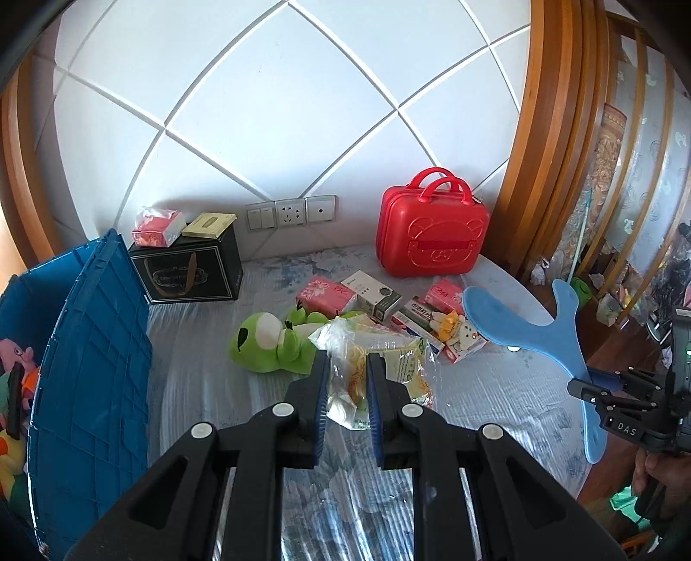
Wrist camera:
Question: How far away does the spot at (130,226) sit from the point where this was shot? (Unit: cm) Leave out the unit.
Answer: 55.7

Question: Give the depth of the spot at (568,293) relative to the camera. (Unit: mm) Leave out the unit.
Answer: 268

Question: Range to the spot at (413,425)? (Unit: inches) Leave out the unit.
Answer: 2.7

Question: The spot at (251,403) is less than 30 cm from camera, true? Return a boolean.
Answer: False

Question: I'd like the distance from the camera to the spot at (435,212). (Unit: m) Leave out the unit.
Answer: 0.596

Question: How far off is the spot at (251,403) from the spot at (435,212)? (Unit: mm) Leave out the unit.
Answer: 585

